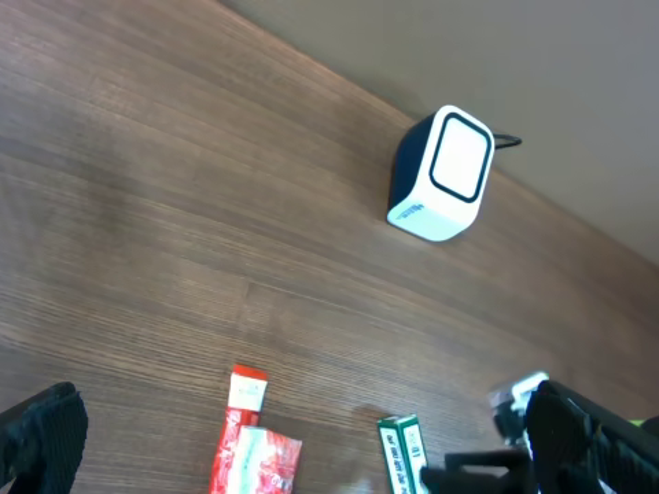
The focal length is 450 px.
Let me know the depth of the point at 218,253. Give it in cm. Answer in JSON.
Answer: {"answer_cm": 38.2}
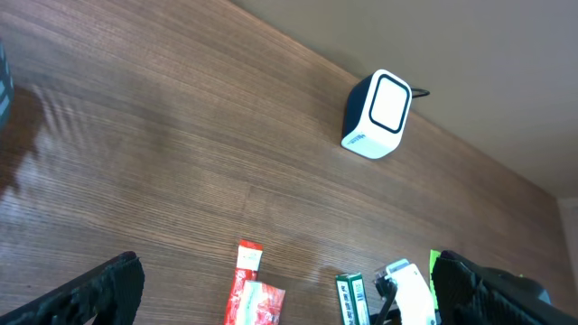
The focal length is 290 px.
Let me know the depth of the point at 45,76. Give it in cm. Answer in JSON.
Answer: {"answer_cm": 31.0}
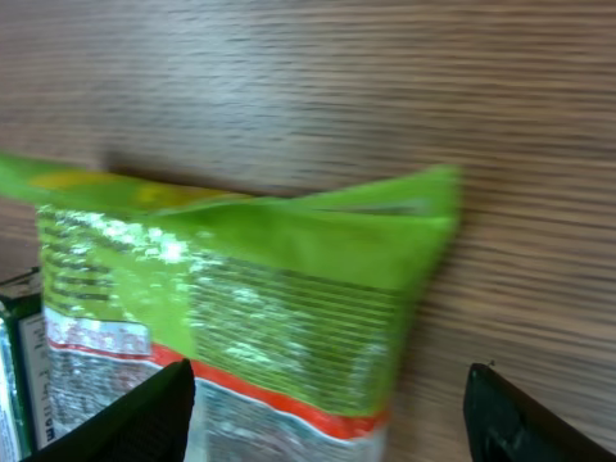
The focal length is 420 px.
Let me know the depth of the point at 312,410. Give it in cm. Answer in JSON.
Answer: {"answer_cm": 11.9}
